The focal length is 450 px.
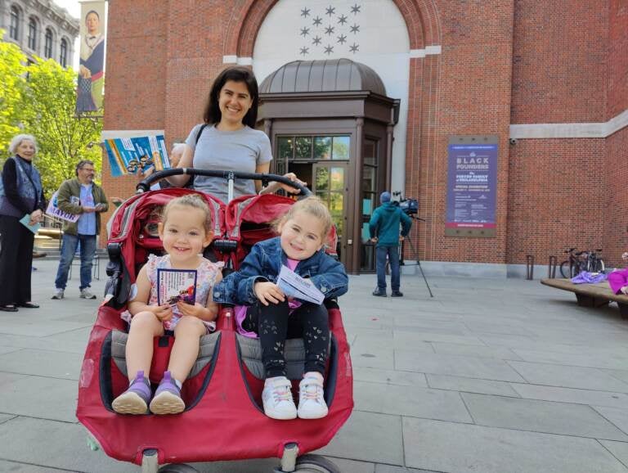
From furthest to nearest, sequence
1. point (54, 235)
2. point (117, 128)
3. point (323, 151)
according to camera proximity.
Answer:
point (54, 235), point (117, 128), point (323, 151)

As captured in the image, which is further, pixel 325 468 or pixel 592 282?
pixel 592 282

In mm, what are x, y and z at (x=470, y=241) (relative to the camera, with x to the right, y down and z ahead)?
(4712, 135, 13430)

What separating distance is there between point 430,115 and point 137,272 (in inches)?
495

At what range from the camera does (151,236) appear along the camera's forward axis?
8.16 ft

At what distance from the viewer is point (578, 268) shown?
12.8 m

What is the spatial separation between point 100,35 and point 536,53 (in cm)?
1586

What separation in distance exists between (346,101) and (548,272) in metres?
7.91

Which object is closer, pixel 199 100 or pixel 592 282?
pixel 592 282

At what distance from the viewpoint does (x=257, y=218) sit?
255 centimetres

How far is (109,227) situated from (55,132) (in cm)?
3393

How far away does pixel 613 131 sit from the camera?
1292 centimetres

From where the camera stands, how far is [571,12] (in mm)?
13609

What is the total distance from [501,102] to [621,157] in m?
3.60

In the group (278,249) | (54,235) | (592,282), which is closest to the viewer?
(278,249)

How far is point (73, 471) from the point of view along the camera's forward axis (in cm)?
196

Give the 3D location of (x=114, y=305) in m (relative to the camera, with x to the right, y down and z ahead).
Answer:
(-0.95, 0.33, 2.13)

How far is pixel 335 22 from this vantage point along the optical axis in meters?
14.2

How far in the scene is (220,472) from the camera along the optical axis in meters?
2.01

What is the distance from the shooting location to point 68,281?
29.4ft

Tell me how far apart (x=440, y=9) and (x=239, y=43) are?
6.46 m

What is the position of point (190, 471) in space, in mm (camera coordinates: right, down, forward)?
(-461, 874, 1659)
